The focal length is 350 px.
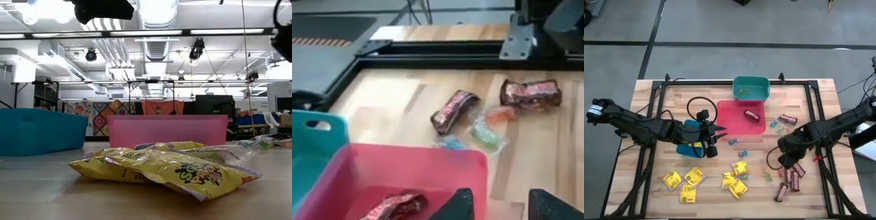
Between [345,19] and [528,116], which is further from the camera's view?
[345,19]

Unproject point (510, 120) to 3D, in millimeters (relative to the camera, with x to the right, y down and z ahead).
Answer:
(108, 16, 506)

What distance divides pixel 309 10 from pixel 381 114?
3682 mm

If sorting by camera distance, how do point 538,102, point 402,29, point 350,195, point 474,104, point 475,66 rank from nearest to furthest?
point 350,195 → point 538,102 → point 474,104 → point 475,66 → point 402,29

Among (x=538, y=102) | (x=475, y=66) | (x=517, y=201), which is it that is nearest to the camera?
(x=517, y=201)

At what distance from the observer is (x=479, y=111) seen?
1.757 ft

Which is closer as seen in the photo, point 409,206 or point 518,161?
point 409,206

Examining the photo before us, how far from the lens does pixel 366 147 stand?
42.6 cm

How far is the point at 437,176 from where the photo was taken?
0.42m

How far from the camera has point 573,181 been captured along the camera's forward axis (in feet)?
1.30

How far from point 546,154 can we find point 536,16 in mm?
219

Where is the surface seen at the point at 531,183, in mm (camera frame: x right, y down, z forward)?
(114, 90, 408)

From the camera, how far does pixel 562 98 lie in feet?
1.72

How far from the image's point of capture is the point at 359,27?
3314mm

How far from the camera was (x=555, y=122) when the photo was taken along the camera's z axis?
48.5cm

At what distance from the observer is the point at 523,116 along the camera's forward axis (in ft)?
1.67

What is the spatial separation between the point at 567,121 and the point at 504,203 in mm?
167

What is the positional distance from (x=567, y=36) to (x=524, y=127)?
20.3 cm

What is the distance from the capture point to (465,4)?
3232mm

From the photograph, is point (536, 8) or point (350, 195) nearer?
point (350, 195)

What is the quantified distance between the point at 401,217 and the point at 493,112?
0.21m

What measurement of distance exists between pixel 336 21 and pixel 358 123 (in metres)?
3.15

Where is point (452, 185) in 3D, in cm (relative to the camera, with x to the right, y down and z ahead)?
(1.9, 9.2, 41.9)
